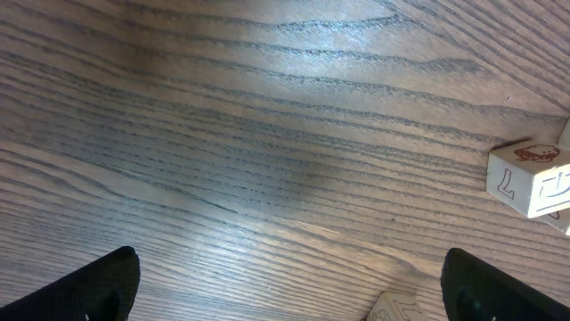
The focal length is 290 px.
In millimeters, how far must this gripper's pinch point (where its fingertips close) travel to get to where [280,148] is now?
69

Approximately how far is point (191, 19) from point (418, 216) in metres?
0.168

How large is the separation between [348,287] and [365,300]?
21 millimetres

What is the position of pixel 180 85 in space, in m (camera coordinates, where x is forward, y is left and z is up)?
(0.132, 0.049, 0.035)

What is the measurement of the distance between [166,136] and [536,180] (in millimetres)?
188

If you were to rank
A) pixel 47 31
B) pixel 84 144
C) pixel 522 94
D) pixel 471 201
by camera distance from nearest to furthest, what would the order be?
pixel 47 31
pixel 84 144
pixel 522 94
pixel 471 201

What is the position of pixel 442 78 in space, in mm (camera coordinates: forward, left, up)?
(148, -80, 43)

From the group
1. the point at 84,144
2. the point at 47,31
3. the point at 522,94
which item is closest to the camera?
the point at 47,31

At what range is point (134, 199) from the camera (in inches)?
5.96

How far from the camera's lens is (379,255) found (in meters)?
0.193

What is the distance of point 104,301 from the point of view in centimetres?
7.4

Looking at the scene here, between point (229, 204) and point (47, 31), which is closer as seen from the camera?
point (47, 31)

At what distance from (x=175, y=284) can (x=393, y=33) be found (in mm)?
187

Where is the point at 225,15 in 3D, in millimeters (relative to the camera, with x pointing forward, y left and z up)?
(123, 26, 62)

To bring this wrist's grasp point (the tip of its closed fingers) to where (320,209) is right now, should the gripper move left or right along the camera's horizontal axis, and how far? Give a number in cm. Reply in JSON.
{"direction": "right", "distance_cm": 2.1}

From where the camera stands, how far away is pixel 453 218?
7.45 inches

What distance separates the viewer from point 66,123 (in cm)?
13.1

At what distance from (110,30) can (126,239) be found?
0.108 meters

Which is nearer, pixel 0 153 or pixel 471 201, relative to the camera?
pixel 0 153

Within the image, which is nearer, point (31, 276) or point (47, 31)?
point (47, 31)

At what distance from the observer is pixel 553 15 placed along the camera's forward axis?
0.471 ft

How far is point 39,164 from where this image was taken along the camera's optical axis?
13.7 centimetres

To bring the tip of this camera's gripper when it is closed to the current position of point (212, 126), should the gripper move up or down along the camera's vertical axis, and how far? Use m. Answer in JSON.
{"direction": "up", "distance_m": 0.051}

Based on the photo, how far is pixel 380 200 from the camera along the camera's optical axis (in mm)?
175

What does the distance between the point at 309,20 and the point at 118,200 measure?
130 millimetres

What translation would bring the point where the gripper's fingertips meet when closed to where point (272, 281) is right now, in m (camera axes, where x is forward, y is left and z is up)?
(0.094, 0.009, -0.045)

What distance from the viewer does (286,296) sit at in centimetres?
19.6
